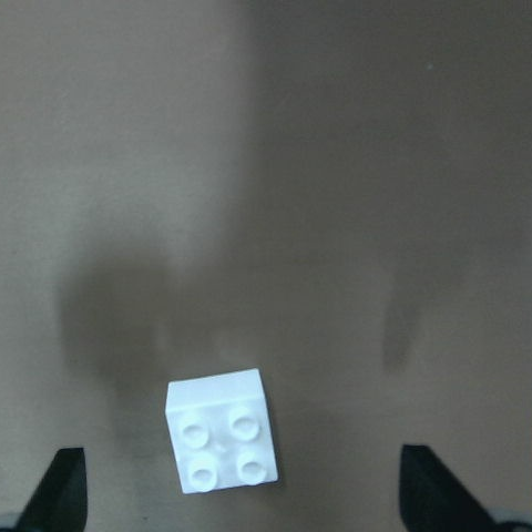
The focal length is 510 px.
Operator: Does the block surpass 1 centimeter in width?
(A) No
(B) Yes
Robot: B
